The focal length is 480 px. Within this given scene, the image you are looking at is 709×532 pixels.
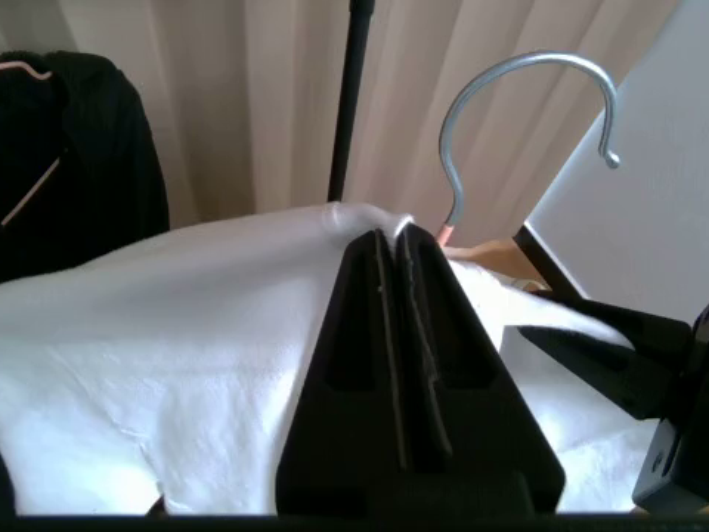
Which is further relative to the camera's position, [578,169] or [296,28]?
[578,169]

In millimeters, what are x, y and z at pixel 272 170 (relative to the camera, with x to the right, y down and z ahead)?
(-178, -206, 1034)

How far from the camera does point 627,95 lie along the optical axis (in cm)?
121.7

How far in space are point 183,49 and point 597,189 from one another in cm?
117.1

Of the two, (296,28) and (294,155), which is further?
(294,155)

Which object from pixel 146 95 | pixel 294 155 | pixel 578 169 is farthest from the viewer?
pixel 578 169

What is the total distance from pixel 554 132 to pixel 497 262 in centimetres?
54.2

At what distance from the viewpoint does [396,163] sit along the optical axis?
44.57 inches

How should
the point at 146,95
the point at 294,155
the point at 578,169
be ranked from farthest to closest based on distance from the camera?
the point at 578,169, the point at 294,155, the point at 146,95

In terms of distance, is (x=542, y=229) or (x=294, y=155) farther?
(x=542, y=229)

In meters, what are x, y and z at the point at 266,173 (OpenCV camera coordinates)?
(-0.192, -0.201, 1.038)

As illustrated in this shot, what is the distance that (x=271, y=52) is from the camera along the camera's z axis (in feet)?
2.676

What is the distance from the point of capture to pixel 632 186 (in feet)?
4.215

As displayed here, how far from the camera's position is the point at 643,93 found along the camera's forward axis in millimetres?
1181

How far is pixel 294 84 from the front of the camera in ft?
2.893

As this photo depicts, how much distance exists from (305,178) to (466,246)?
75.9 cm

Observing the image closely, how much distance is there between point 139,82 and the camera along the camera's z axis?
772 millimetres

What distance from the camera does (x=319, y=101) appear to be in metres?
0.926

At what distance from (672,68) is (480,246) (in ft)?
2.530

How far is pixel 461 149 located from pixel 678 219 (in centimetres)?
57.5

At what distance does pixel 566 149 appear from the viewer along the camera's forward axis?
139.5cm

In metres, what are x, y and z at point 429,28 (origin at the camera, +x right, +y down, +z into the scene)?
(0.133, -0.424, 0.851)

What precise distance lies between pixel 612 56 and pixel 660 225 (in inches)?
17.73
